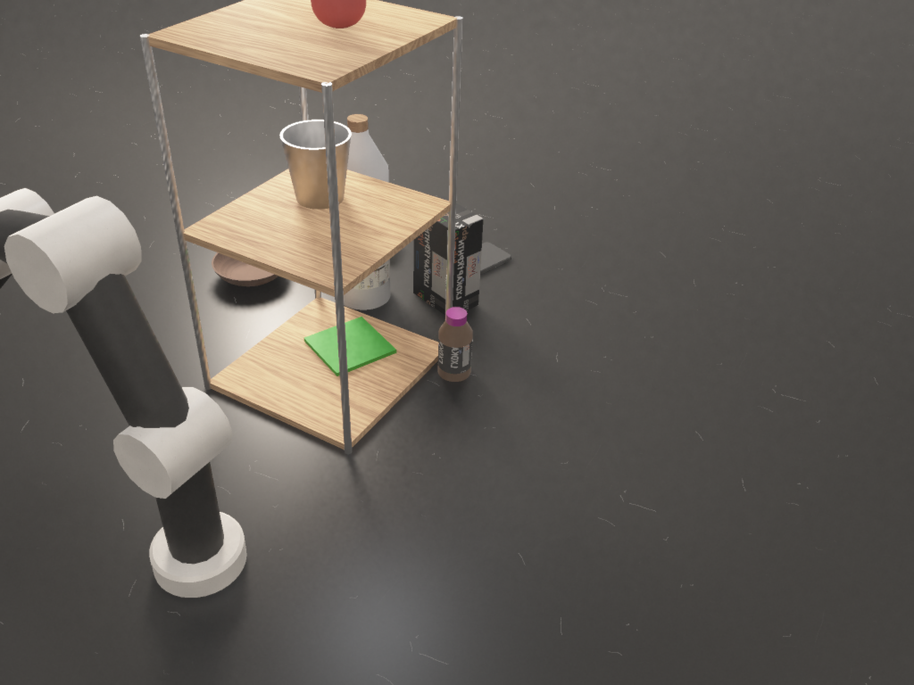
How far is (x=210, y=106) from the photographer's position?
2.078 metres

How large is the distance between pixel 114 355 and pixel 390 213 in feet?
1.481

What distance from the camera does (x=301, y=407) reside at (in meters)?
1.229

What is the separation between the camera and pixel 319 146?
1194 millimetres

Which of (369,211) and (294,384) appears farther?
(294,384)

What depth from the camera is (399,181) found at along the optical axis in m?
1.804

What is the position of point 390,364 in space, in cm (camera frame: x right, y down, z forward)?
(-9.9, 3.3, 131.1)

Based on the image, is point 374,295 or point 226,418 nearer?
point 226,418

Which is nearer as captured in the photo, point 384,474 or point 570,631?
point 570,631

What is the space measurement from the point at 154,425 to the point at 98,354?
8.7 cm

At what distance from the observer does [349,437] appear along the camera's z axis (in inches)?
45.50

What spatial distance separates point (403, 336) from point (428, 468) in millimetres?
277

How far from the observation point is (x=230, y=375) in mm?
1279

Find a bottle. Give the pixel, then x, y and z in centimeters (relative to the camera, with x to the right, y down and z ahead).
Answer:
(455, 346), at (-0.2, 0.6, 126.0)

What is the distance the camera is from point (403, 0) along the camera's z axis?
279.8 centimetres

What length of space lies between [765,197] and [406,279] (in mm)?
795

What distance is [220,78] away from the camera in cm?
222.3

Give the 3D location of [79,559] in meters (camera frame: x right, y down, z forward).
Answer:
(-0.437, 0.252, 1.021)

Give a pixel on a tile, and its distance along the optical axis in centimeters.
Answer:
[358, 345], 133.4 centimeters
